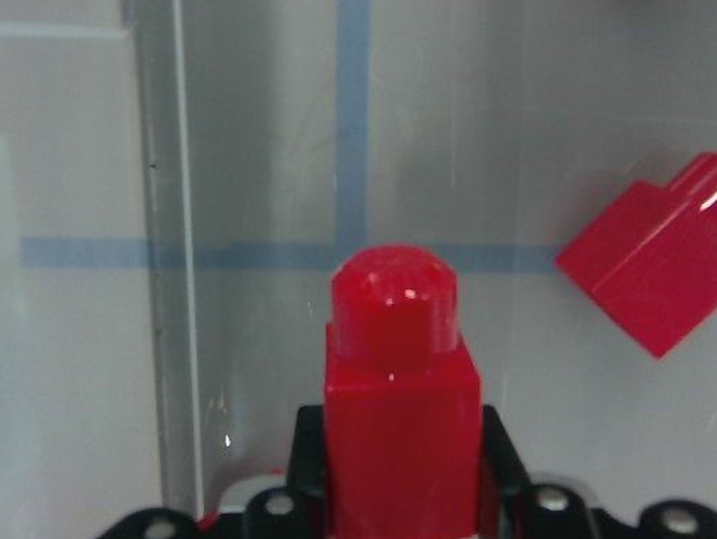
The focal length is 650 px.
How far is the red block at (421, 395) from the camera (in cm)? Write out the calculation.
Real size ≈ 3.1 cm
Edge pixels: (325, 395), (480, 395)
Size in the image = 480 - 325 = 155 px
Distance = focal length × real size / size in the image = 650 × 3.1 / 155 = 13.0 cm
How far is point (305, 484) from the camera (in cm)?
12.1
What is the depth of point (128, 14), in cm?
20.6
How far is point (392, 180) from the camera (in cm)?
22.1
